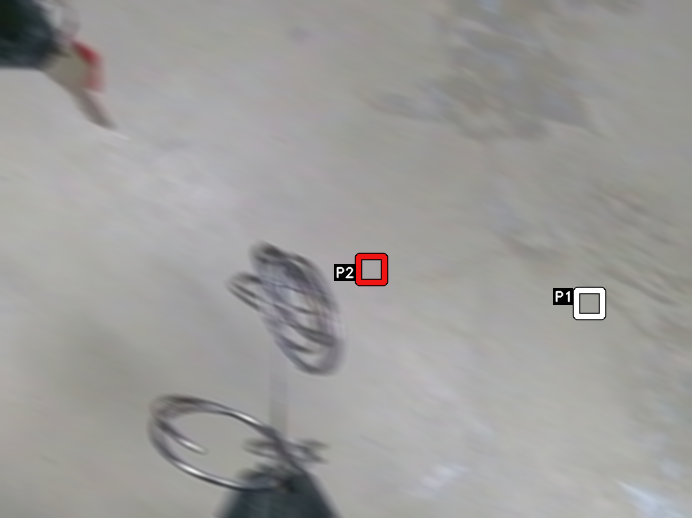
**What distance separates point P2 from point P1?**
Around 10.9 cm, point to point.

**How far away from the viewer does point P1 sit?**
I'd say 43.1 cm.

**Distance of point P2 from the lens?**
41.8 cm or so.

